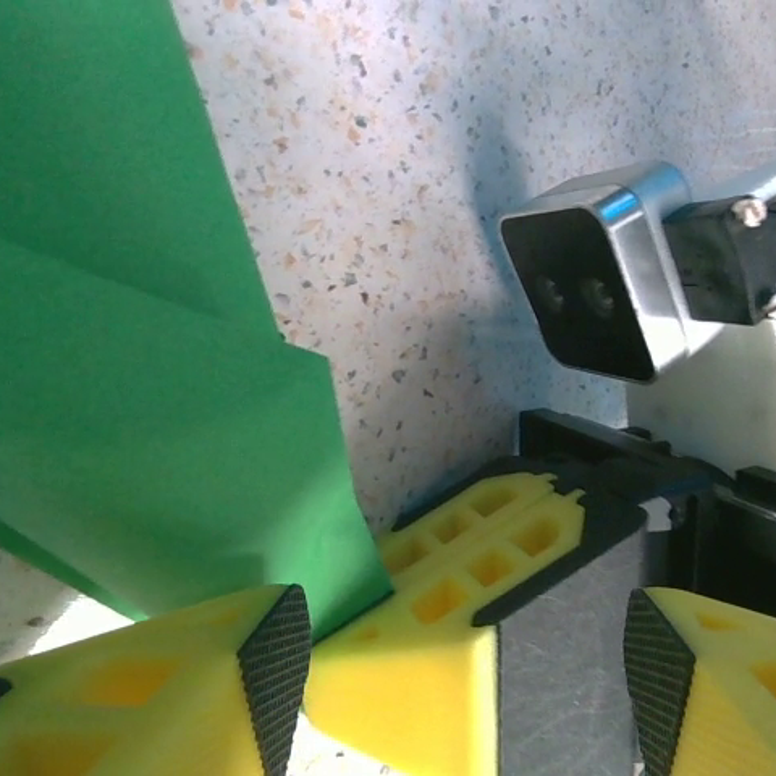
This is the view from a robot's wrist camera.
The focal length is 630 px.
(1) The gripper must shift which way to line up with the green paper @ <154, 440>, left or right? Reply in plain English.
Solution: Relative to my fingers, the green paper @ <154, 440> is on my left.
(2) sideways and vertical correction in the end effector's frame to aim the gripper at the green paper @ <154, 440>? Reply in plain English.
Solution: To line the gripper up with the green paper @ <154, 440> in its own frame, it should move 0.044 m left and 0.026 m up.
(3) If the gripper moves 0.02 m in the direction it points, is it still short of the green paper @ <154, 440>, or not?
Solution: no
